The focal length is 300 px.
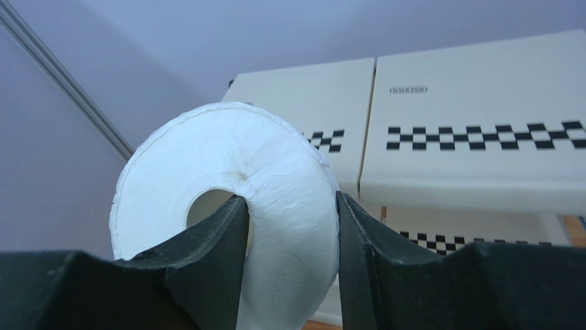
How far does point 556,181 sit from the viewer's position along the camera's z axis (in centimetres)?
22.0

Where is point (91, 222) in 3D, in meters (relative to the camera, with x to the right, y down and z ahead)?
(-0.556, 0.163, 0.821)

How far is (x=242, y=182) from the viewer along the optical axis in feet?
0.424

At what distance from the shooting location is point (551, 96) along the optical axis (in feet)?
0.929

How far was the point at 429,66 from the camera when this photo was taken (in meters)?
0.373

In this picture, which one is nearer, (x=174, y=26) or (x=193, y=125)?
(x=193, y=125)

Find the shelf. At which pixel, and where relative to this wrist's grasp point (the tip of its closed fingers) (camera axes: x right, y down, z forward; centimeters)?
(481,157), offset (16.9, -2.2, 10.6)

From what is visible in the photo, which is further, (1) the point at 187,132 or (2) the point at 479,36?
(2) the point at 479,36

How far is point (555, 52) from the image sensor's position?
1.062ft

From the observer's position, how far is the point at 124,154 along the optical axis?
2.977ft

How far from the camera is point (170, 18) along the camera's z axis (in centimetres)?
58.2

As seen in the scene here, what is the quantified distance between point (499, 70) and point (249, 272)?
35.9 centimetres

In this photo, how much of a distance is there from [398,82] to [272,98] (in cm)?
16.9

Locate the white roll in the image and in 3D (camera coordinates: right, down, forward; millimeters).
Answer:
(227,157), at (-27, -3, 130)

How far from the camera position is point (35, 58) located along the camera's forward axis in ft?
2.261

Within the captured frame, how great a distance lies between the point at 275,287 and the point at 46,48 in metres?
0.868

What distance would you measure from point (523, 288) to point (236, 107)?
11.9 centimetres

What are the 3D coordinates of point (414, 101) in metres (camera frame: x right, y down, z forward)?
(0.142, -0.071, 0.335)

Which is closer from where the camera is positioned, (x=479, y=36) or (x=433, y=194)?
(x=433, y=194)
